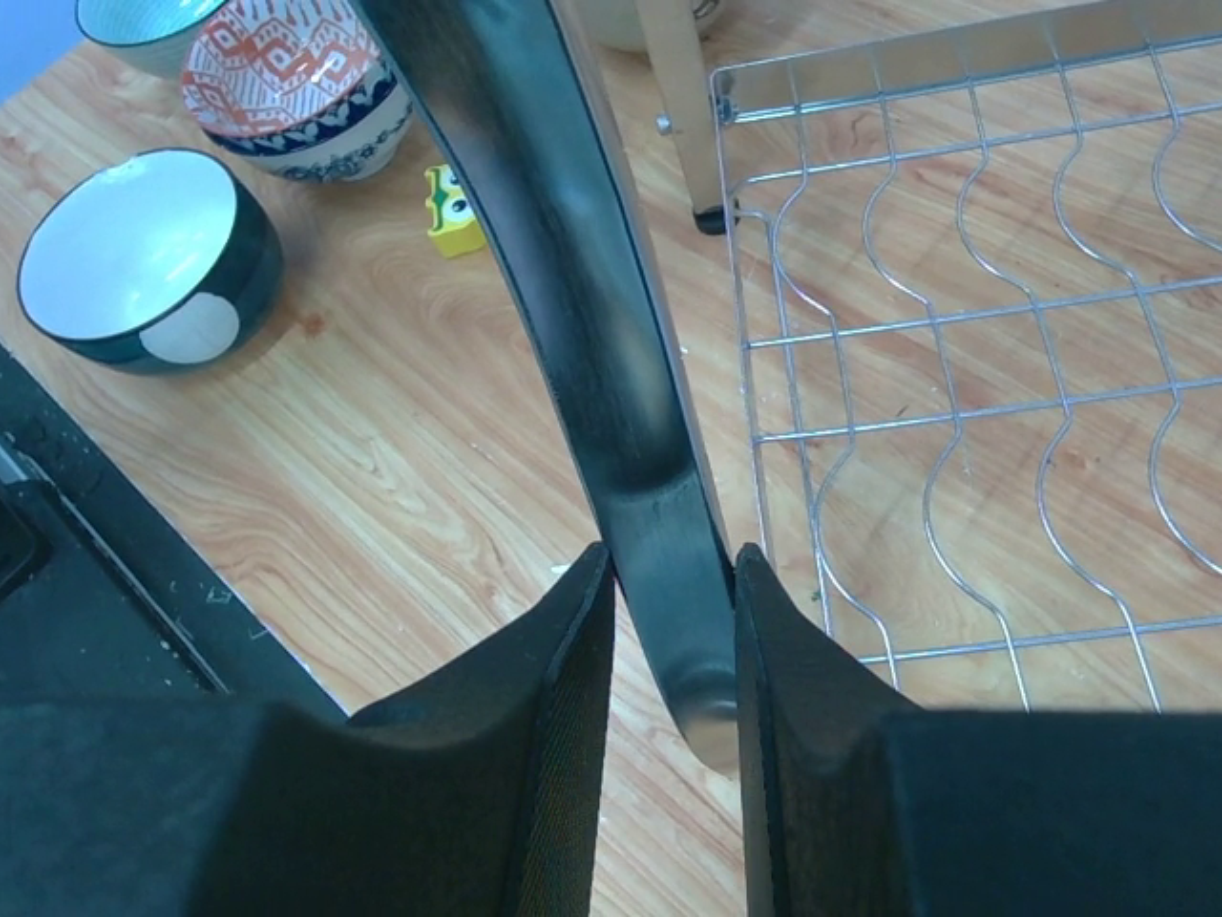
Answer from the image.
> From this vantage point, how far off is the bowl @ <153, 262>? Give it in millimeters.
393 mm.
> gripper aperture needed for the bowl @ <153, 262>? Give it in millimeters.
104 mm.
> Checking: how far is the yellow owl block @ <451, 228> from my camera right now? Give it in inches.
16.2 in.
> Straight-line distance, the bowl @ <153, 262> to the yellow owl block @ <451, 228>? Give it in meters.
0.142 m.
